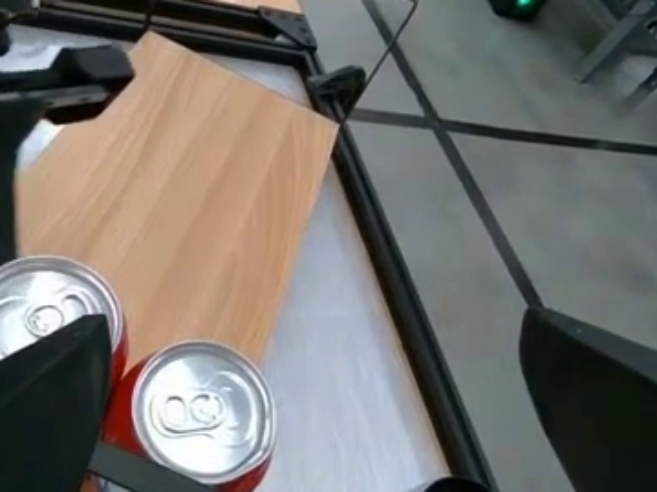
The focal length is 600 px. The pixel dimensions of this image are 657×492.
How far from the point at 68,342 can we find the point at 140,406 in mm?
131

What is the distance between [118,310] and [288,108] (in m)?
0.350

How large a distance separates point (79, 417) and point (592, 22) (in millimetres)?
3943

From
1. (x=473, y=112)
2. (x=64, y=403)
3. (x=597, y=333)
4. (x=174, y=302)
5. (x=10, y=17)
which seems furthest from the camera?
(x=473, y=112)

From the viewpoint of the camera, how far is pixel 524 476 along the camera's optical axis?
62.75 inches

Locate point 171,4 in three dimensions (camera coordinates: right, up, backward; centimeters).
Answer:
(-16.9, 25.9, -62.0)

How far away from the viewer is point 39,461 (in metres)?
0.072

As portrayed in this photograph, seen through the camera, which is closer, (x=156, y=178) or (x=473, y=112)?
(x=156, y=178)

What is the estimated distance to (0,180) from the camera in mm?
250

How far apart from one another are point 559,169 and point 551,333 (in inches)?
105.21

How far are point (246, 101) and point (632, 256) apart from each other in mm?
2284

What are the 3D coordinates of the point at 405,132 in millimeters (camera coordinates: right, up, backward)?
(280, 427, -2289)

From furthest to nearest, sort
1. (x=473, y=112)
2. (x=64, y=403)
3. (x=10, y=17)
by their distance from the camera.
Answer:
(x=473, y=112), (x=10, y=17), (x=64, y=403)

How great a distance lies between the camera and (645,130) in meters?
3.150

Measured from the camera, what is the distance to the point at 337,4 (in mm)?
2666

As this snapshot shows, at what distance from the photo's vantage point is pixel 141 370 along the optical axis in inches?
8.45

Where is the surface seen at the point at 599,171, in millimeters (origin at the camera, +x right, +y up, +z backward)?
(1166, 327, -2737)

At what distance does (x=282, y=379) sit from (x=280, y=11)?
0.453 m

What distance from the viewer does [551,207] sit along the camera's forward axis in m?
2.397

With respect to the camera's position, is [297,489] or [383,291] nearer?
[297,489]

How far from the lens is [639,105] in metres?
3.322

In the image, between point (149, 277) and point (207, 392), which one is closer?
point (207, 392)

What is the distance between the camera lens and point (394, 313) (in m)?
0.512
